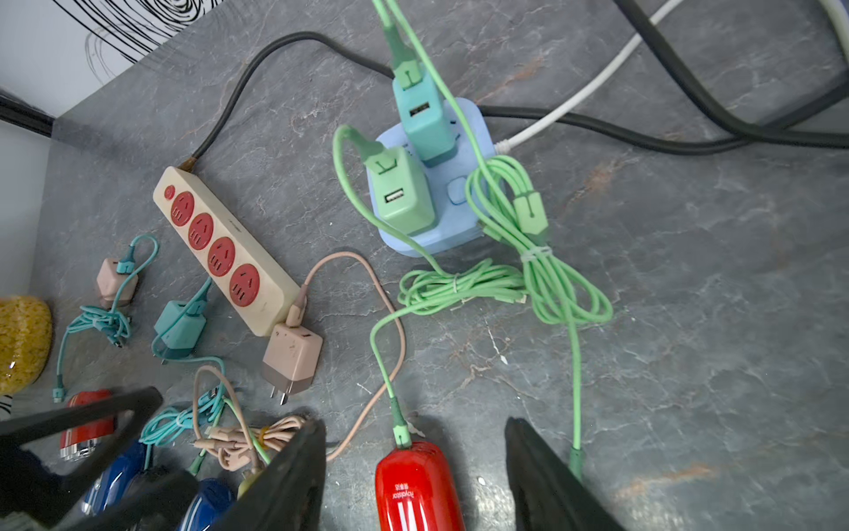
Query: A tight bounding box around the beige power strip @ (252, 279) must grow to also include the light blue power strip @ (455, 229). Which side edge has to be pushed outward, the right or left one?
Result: Right.
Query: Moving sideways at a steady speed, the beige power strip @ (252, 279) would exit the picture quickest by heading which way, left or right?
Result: Left.
